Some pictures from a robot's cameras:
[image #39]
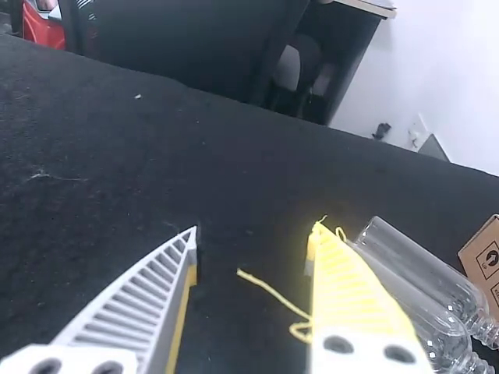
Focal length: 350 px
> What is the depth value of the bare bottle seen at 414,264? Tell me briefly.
It's 26.1 cm away.
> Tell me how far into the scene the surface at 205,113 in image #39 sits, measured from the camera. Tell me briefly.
It's roughly 40.2 cm from the lens.
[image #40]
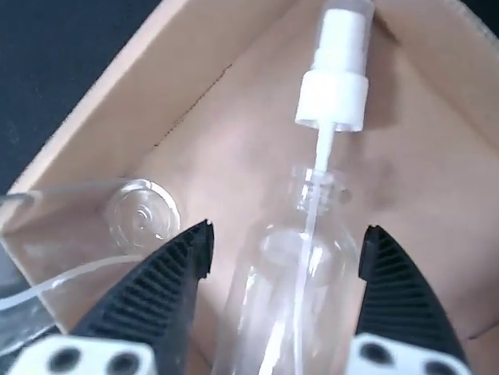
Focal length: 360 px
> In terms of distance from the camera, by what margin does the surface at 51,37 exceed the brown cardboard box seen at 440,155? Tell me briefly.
Looks like 3.8 cm.
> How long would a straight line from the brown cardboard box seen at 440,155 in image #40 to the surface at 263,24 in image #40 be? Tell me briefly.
Looks like 8.5 cm.
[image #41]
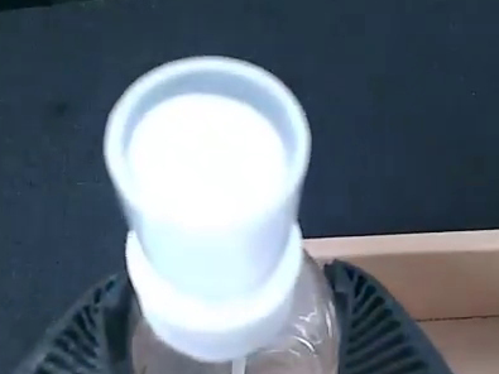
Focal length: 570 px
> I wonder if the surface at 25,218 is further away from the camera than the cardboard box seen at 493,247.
yes
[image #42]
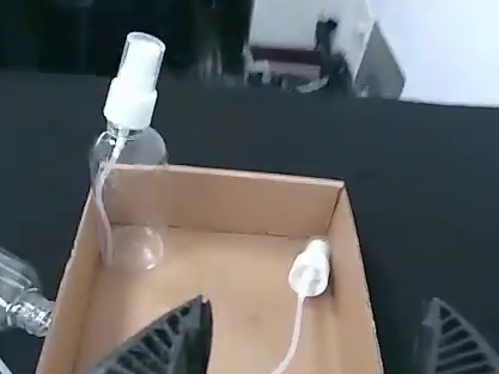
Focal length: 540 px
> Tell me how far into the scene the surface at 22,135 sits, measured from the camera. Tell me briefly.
39.0 cm.
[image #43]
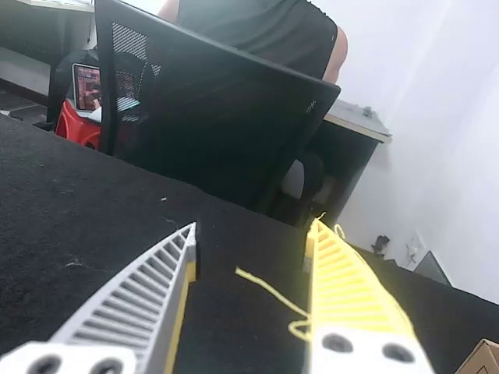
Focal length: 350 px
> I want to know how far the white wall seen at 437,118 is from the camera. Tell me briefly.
Maybe 140.7 cm.
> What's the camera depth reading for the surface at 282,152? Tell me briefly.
The camera is 71.7 cm from the surface at 282,152.
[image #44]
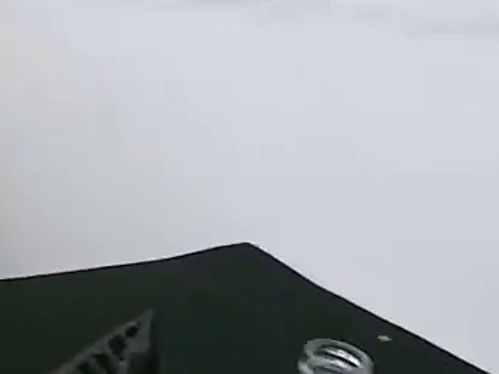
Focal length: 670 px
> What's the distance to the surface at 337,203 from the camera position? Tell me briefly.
49.1 cm, roughly.
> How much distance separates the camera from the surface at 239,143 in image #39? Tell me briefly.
37.5 cm or so.
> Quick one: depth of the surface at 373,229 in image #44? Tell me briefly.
I'd say 47.1 cm.
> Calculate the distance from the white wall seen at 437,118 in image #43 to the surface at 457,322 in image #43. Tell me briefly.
They're about 119.4 cm apart.
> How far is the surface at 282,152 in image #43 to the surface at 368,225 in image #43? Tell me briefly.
Around 109.2 cm.
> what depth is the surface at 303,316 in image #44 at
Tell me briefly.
Estimated at 40.6 cm.
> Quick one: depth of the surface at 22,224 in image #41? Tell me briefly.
Around 22.7 cm.
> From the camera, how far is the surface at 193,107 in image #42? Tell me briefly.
Around 42.9 cm.
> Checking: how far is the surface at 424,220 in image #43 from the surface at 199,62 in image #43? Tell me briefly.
~116.6 cm
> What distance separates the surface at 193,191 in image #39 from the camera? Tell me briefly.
30.4 cm from the camera.
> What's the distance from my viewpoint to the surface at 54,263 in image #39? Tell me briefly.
22.5 cm.
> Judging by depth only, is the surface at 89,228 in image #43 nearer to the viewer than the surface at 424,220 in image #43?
yes
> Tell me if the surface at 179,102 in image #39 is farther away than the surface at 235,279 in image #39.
yes
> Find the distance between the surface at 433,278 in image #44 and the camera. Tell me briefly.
Depth: 44.2 cm.
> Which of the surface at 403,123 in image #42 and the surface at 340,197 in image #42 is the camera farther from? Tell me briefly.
The surface at 403,123 in image #42.
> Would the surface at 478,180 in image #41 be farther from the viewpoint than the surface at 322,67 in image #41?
no
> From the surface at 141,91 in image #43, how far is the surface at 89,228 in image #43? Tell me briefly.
~37.8 cm
